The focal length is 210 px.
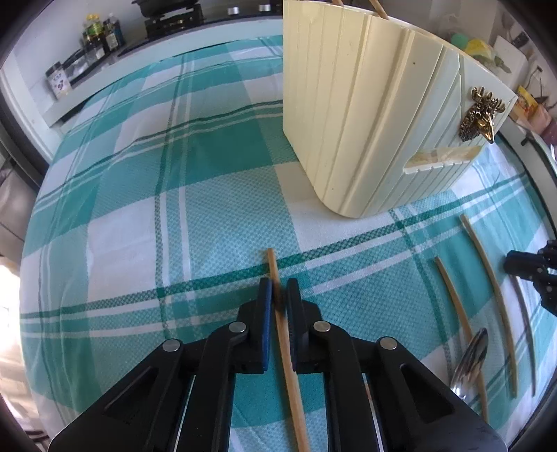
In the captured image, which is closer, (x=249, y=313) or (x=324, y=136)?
(x=249, y=313)

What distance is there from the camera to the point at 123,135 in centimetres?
19.9

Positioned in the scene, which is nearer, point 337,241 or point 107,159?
point 337,241

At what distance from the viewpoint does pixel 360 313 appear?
0.381 feet

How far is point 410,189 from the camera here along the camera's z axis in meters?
0.124

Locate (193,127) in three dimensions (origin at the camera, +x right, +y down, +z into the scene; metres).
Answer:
(-0.086, -0.107, 0.192)

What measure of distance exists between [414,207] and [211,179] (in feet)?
0.542

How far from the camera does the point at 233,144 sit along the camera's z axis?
0.580ft

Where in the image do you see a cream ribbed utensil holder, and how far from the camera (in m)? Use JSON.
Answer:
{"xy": [366, 115], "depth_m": 0.076}

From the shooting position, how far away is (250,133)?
184 millimetres

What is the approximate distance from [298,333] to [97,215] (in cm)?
19.7

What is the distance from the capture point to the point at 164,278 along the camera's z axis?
0.125 metres

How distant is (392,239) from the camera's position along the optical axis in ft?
0.445

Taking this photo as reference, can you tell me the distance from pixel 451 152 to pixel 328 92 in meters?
0.087

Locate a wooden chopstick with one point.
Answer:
(285, 355)

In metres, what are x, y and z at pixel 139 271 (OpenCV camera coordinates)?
(-0.097, 0.029, 0.127)

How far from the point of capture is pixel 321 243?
136mm

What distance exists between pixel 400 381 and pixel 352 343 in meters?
0.024

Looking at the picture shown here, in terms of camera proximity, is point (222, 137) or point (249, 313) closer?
point (249, 313)
